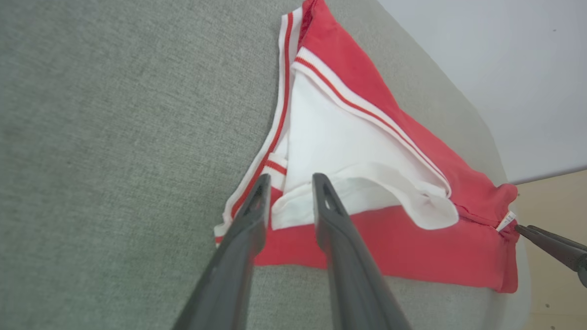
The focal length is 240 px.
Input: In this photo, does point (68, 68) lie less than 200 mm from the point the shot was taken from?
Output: Yep
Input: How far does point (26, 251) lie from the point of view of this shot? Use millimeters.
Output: About 84 mm
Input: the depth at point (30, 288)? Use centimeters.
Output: About 8.2 cm
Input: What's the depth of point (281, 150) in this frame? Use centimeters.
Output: About 14.9 cm
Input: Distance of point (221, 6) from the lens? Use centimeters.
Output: About 15.3 cm
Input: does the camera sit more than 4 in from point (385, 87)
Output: Yep
